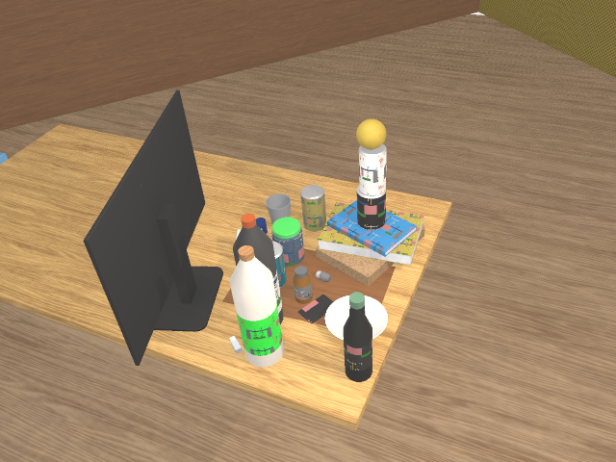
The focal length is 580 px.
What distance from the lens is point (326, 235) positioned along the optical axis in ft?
5.017

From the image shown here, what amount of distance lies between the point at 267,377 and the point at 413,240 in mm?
515

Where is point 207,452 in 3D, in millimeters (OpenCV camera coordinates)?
(-370, 815, 2136)

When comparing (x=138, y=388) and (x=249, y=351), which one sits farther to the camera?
(x=138, y=388)

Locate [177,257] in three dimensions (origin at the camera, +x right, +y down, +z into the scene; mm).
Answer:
(-303, 62, 1351)

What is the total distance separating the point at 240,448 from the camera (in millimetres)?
2141

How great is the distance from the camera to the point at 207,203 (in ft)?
5.862

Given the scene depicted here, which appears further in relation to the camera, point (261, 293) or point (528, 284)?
point (528, 284)

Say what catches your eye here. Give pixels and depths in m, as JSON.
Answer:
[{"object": "can", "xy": [372, 170], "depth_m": 1.385}, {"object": "monitor", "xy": [153, 240], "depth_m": 1.273}, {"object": "bottle", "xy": [256, 309], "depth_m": 1.178}]

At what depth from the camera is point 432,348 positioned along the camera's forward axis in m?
2.425

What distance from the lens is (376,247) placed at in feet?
4.777

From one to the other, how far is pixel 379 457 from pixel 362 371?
100.1 centimetres

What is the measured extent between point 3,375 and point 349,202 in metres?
1.750

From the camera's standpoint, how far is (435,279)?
8.962 feet

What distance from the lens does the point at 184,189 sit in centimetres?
146.1

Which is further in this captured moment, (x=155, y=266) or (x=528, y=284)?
(x=528, y=284)

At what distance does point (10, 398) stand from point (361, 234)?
1.757 metres

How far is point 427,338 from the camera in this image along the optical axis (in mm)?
2469
